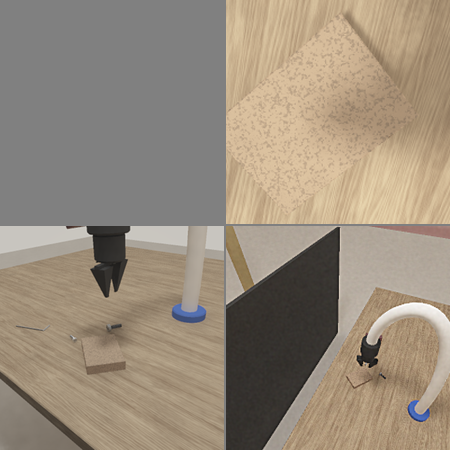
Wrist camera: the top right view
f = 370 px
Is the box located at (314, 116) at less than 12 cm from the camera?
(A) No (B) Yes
(A) No
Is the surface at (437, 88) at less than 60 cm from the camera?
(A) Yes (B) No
(A) Yes
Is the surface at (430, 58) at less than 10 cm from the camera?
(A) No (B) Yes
(A) No
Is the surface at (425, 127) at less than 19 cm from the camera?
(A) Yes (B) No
(B) No
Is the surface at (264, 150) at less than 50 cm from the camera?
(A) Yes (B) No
(A) Yes
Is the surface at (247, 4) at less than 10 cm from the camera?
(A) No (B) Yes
(A) No
